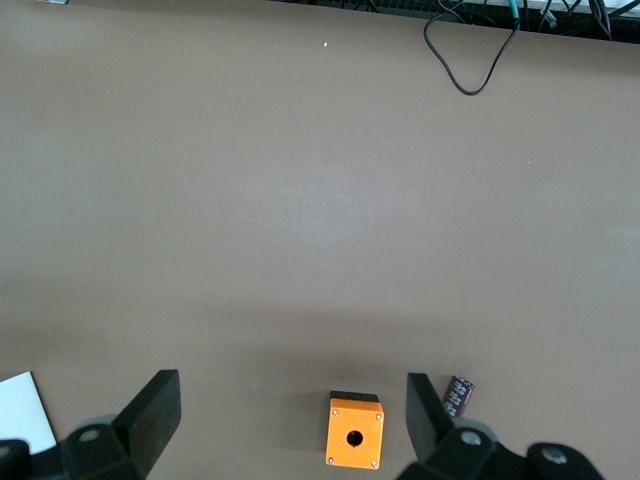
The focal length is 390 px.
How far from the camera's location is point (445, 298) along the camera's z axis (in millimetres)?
573

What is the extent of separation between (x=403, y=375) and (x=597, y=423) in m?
0.30

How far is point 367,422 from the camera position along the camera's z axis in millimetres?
512

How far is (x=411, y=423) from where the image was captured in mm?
138

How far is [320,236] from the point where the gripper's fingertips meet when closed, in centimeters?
41.8

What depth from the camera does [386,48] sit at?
0.58m

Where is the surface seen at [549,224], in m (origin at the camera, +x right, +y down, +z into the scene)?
(0.338, -0.025, 0.572)

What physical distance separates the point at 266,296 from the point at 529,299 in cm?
39.1

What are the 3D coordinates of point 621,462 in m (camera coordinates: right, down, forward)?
(0.441, 0.326, 0.568)

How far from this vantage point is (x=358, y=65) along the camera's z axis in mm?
577

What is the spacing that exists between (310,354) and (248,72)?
0.43 meters

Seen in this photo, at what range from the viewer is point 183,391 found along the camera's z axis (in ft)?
1.90

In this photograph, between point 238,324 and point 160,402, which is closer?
point 160,402

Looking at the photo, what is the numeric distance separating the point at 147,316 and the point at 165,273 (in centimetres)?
7.1

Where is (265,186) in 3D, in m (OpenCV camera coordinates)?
(-0.085, -0.082, 0.578)

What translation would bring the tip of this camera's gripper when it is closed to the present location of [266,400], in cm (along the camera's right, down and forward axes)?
(-7.3, 17.8, 41.3)

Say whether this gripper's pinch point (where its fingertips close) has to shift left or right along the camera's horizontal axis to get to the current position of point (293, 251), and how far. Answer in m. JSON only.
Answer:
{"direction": "left", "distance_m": 0.032}

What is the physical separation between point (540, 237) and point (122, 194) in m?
0.63

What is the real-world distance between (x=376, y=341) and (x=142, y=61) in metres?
0.55

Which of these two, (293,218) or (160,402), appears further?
(293,218)

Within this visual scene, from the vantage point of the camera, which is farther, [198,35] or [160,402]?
[198,35]

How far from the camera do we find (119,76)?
1.913 feet

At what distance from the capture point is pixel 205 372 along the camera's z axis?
1.899 ft

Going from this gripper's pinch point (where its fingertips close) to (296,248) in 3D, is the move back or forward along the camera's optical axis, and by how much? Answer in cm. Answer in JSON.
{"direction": "forward", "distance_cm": 41.3}

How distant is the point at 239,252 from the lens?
0.58m
